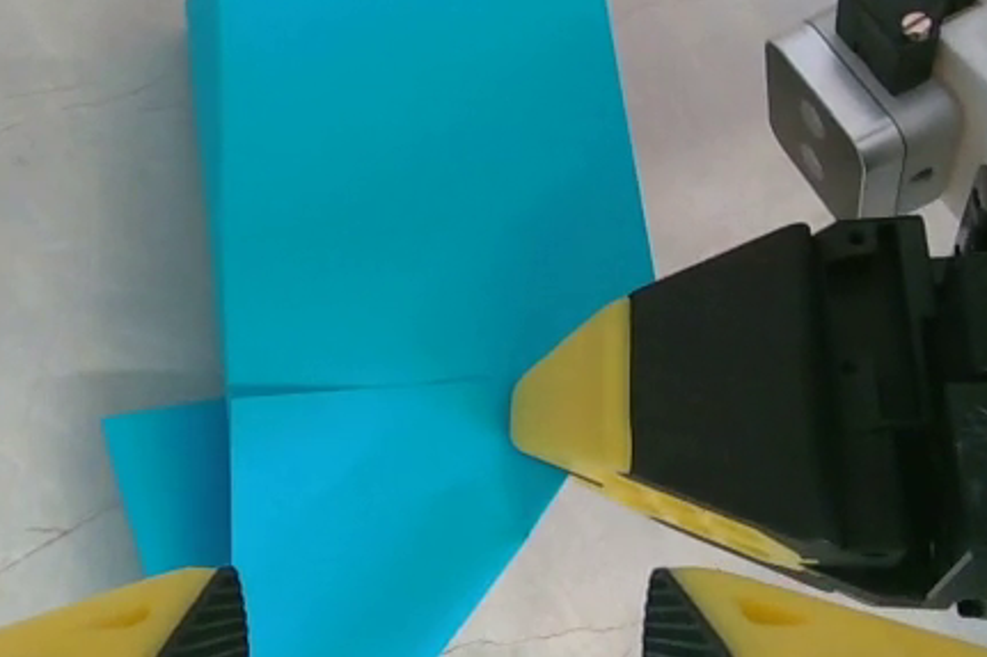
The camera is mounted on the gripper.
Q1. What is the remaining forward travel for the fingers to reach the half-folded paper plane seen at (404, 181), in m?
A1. Roughly 0.132 meters.

